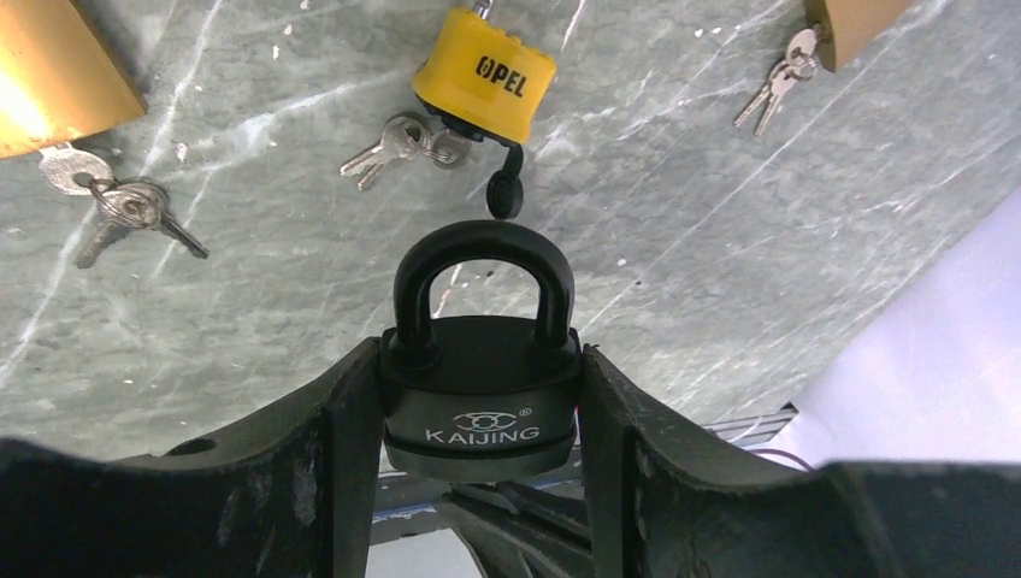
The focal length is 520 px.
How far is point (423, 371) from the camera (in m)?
0.128
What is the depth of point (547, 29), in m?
0.219
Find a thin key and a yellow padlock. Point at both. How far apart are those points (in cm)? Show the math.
Thin key: at (782, 83), depth: about 29.3 cm
Yellow padlock: at (483, 78), depth: about 19.4 cm
Gap in the image plane: about 16.9 cm
Depth gap = 29.3 - 19.4 = 9.9 cm
Straight-line distance = sqrt(gap in the image plane^2 + depth gap^2) = sqrt(16.9^2 + 9.9^2) = 19.6 cm
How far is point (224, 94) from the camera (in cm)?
18.7
